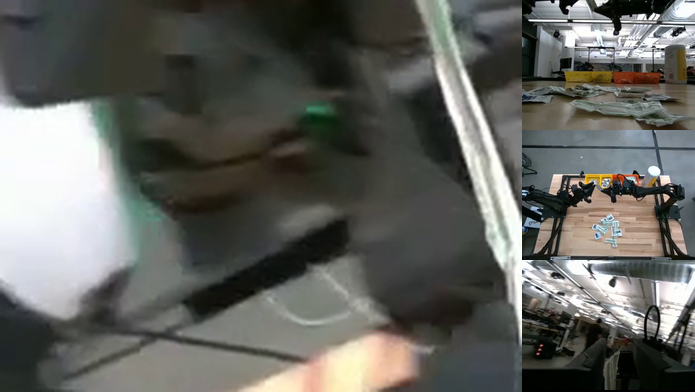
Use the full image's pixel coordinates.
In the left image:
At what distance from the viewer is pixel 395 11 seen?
0.18 meters

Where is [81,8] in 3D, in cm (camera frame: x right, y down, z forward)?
(-3.2, -3.5, 16.7)

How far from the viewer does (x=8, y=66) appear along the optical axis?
18.1cm

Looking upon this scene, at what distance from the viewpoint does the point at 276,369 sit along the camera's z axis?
772 mm

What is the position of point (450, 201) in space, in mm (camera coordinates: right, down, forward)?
(110, 3, 480)

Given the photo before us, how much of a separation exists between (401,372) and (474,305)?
0.17m

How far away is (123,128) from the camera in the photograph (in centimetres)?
21.6

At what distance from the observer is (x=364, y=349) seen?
2.327ft

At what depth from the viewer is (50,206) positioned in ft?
10.58

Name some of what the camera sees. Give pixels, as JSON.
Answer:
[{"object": "narrow white-and-green strip packet", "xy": [442, 60]}]

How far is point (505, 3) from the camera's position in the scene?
0.718 ft

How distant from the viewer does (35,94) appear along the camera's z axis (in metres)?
0.18
